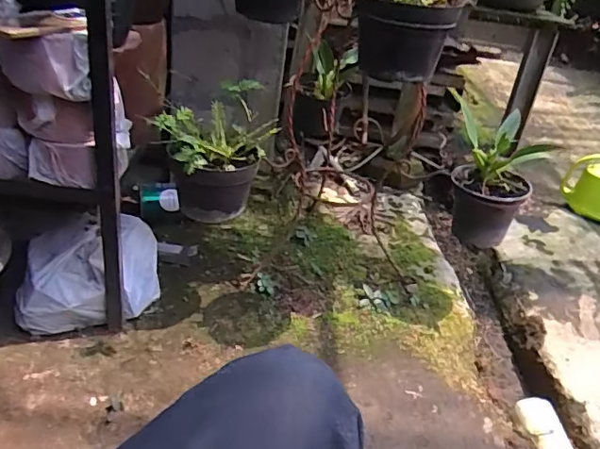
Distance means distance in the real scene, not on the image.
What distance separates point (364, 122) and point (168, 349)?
1.14 m

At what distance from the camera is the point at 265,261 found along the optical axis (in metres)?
1.31

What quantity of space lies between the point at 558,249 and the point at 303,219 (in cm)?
75.4

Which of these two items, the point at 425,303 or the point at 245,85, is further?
the point at 425,303

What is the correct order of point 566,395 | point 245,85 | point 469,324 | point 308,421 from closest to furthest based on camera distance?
1. point 308,421
2. point 245,85
3. point 566,395
4. point 469,324

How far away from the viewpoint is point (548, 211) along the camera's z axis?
1.79 meters

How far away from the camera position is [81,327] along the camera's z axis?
1030 mm

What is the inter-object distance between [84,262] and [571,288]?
1185 mm

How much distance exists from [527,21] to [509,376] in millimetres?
1090

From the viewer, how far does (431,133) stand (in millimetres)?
1995

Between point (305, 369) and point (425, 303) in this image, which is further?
point (425, 303)

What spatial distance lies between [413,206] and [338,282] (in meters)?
0.53

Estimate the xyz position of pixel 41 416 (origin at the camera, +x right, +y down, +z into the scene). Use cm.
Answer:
(-43.1, 32.1, 88.6)

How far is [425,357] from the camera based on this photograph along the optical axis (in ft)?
3.68

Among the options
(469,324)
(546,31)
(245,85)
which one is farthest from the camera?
(546,31)

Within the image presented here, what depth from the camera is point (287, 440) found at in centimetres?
34.6

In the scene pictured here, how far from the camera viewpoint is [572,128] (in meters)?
2.57

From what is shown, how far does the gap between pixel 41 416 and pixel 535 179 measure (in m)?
1.74

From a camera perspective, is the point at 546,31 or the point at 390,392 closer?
the point at 390,392

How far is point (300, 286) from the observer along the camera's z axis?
4.105ft

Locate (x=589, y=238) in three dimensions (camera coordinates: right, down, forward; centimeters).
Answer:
(89.2, 4.2, 163.4)

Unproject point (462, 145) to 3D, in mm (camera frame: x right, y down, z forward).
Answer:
(714, -346, 2323)

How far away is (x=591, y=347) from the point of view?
47.38 inches
